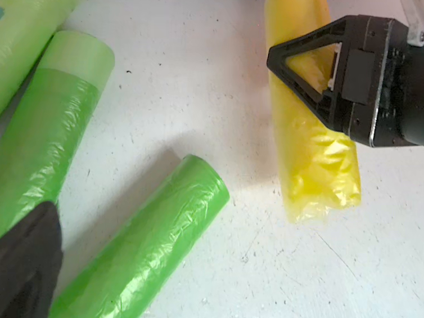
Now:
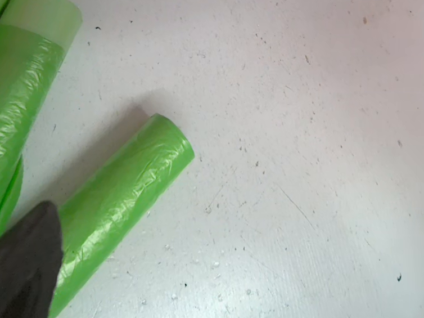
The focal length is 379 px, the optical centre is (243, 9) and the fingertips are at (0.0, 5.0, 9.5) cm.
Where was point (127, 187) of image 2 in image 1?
[164, 231]
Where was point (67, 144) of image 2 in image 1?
[101, 190]
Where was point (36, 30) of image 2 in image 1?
[73, 72]
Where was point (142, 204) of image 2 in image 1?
[179, 249]
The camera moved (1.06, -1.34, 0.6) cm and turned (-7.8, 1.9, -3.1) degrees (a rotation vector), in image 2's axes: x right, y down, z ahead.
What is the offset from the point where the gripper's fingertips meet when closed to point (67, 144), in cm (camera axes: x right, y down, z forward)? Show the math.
In image 1: (101, 190)
Lens distortion: small, but non-square pixels can throw off triangulation
Estimated depth ≈ 25.6 cm
Right of the camera ≈ -11.9 cm
Down from the camera ≈ 8.6 cm
Offset = (right, down, depth) - fingertips = (-11.9, 8.6, 25.6) - (0.0, 5.0, 9.5) = (-11.9, 3.6, 16.1) cm
Would closing now pinch that exact spot? no
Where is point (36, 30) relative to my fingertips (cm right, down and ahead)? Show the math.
In image 1: (73, 72)
Lens distortion: small
Without the rotation = (73, 72) rotated by (7.8, -1.9, 3.1) degrees = (58, 11)
Disparity in x = 58 - 36 = 22 px
Pixels from centre = 58 - 243 = -185 px
Depth = (focal length × move right - pixels from centre × move ahead) / disparity = (379 × 1.06 - (-185) × 0.6) / 22 = (401.74 - (-111)) / 22 = 512.74 / 22 = 23.3 cm
Right of the camera = (x - centre x) × depth / focal length = (36 - 243) × 23.3 / 379 = -12.7 cm
Down from the camera = (y - centre y) × depth / focal length = (30 - 9) × 23.3 / 379 = 1.3 cm
Offset = (right, down, depth) - fingertips = (-12.7, 1.3, 23.3) - (0.0, 5.0, 9.5) = (-12.7, -3.7, 13.8) cm
Would closing now pinch that exact spot? no
